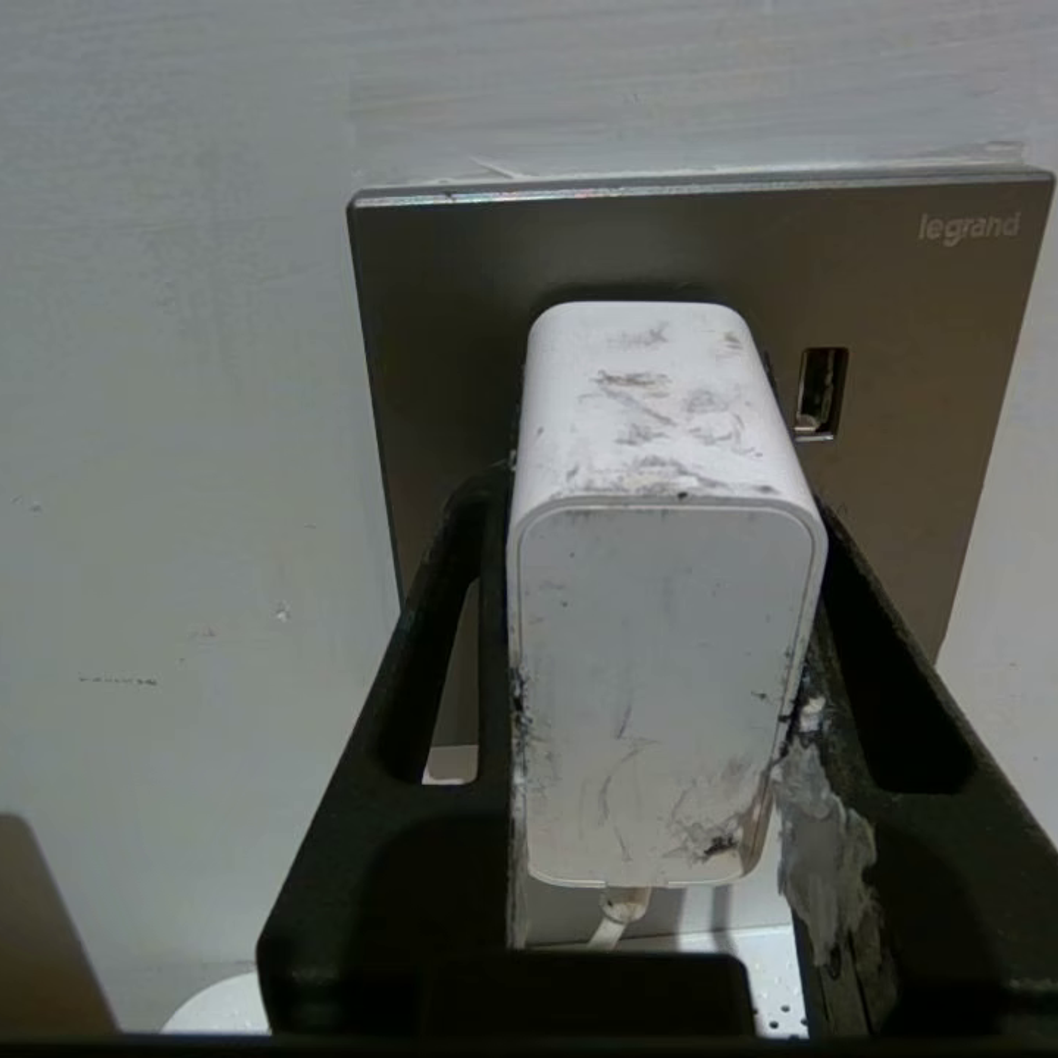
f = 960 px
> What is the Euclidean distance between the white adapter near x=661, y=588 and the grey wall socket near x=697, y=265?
That's roughly 4.9 centimetres.
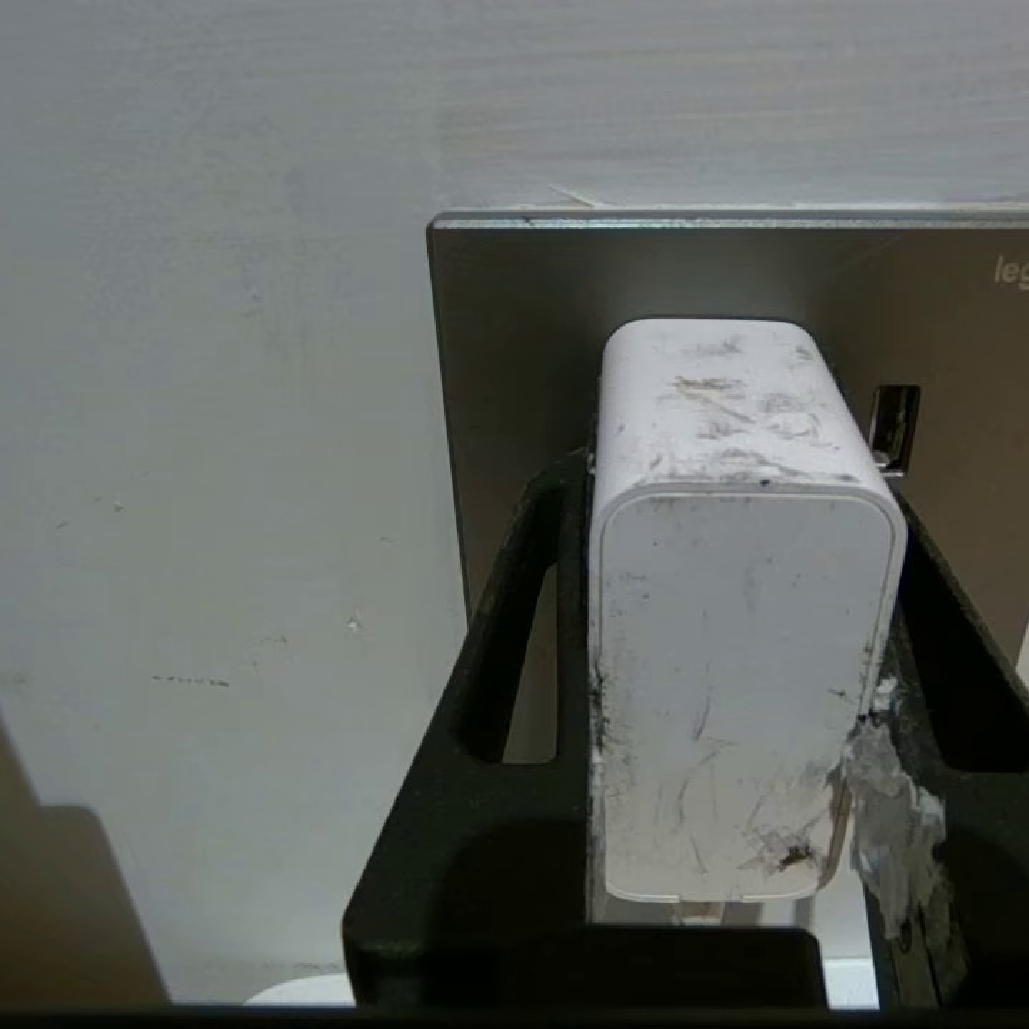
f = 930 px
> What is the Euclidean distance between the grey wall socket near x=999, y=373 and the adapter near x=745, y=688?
That's roughly 5.9 centimetres.
